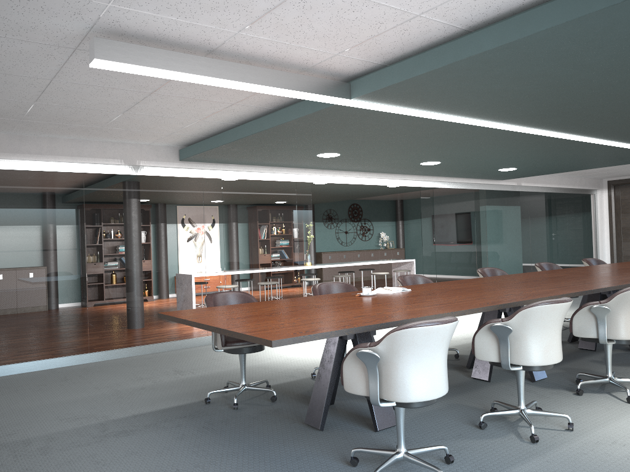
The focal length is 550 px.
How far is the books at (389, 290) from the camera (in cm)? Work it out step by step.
Endpoints: (372, 291), (411, 290)
Physical size ≈ 30.3 cm
Apparent size = sqrt((411 - 372)^2 + (291 - 290)^2) = 39 px
Distance = focal length * physical size / apparent size = 550 * 30.3 / 39 = 427.3 cm
